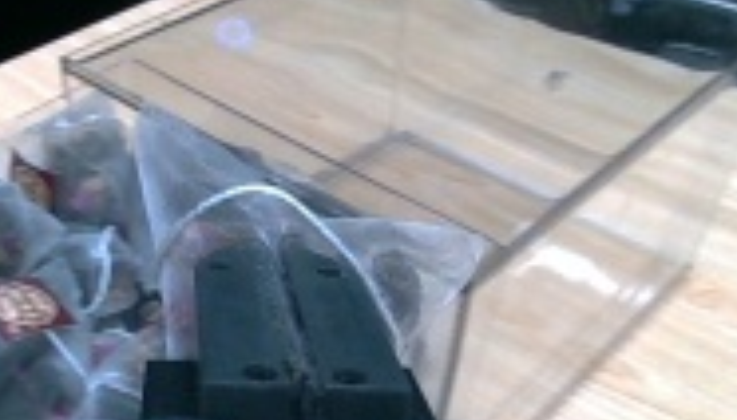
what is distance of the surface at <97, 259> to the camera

roughly 0.215m

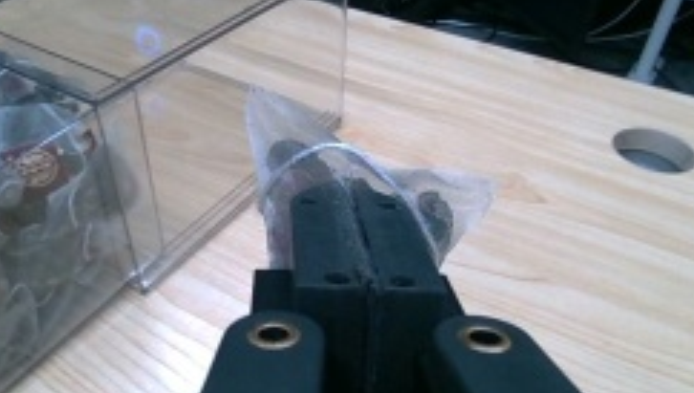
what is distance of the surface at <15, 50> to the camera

roughly 0.266m

